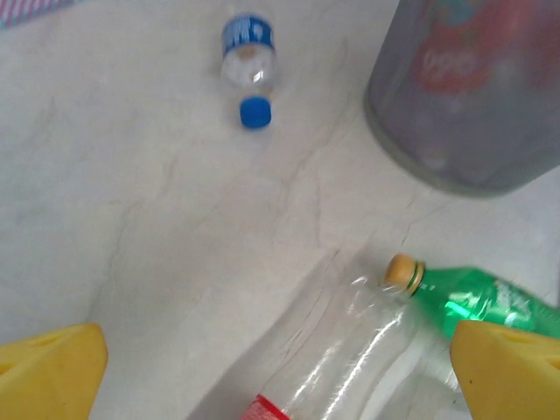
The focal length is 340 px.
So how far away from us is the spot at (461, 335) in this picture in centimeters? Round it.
9

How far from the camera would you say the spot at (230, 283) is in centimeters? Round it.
28

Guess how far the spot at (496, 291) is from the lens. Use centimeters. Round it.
24

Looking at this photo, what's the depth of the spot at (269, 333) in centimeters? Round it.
27

